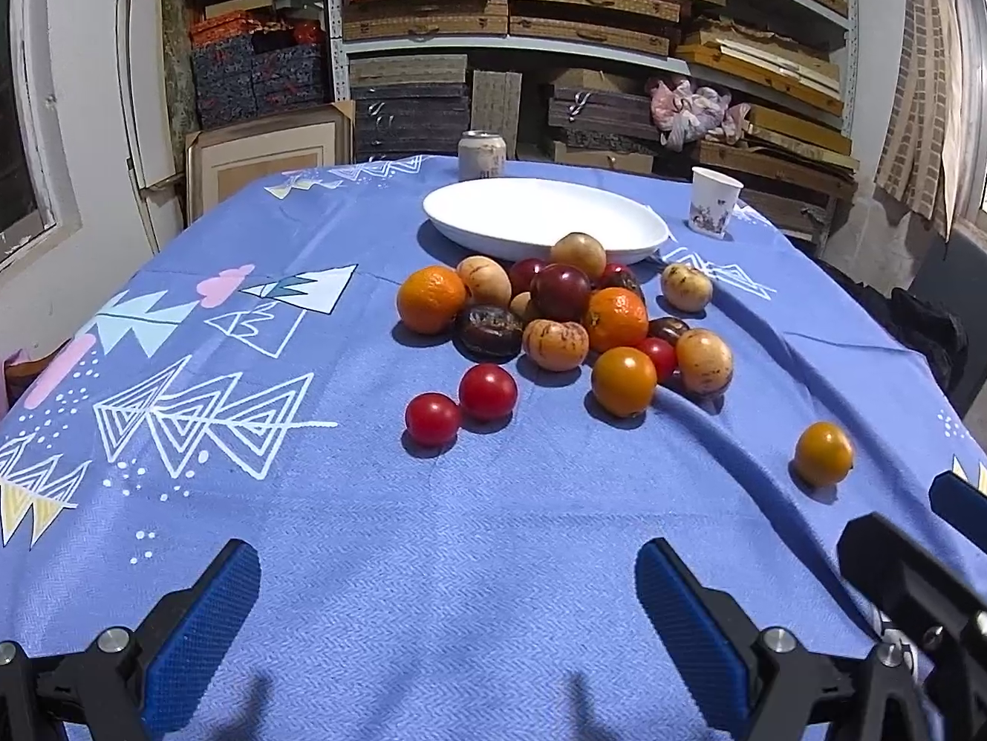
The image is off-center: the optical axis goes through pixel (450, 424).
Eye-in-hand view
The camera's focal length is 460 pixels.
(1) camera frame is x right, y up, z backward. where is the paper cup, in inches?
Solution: (13.3, 11.0, -17.7)
